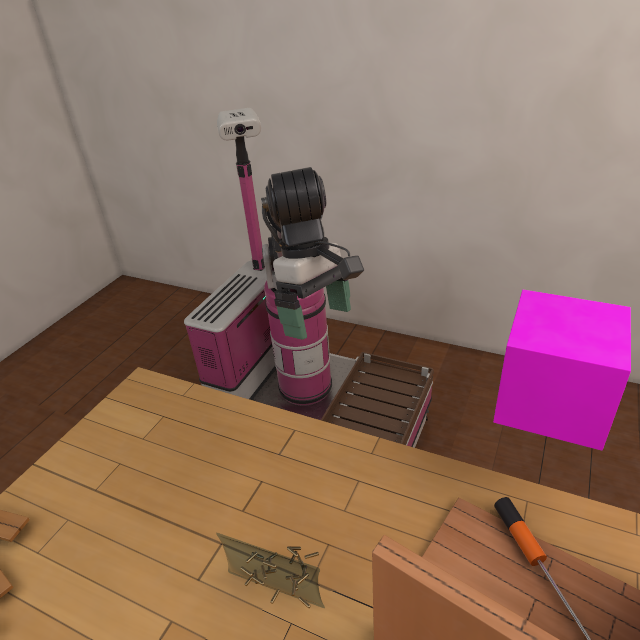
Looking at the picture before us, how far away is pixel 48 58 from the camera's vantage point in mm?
2916

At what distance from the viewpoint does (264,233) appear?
2.979m

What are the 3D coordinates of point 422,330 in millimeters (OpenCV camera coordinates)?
(558, 57, 2890)

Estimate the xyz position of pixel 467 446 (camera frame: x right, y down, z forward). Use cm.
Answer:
(63.6, 54.6, 229.0)

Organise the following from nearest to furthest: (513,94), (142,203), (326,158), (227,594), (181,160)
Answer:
(227,594) → (513,94) → (326,158) → (181,160) → (142,203)

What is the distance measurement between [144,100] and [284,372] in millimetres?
1736

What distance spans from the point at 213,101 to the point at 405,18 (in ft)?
3.410

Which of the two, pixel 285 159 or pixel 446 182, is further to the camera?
pixel 285 159

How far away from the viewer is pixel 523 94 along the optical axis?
6.721ft

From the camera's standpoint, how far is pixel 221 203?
2990 millimetres

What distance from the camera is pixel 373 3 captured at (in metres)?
2.093

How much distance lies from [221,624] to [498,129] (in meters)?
1.992

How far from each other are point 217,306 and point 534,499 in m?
1.296

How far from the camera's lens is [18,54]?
9.057 ft

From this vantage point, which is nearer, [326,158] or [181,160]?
[326,158]

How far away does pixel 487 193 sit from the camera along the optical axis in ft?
7.618

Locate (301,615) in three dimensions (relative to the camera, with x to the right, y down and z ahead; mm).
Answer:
(-36, 582, 1046)

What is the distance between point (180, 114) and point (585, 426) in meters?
2.509

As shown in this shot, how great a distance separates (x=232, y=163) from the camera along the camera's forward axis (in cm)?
280.5

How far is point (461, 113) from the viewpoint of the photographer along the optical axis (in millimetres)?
2183

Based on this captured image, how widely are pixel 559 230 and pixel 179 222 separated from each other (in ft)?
6.911

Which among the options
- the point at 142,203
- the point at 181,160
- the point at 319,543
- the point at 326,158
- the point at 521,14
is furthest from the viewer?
the point at 142,203

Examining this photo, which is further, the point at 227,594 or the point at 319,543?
the point at 319,543
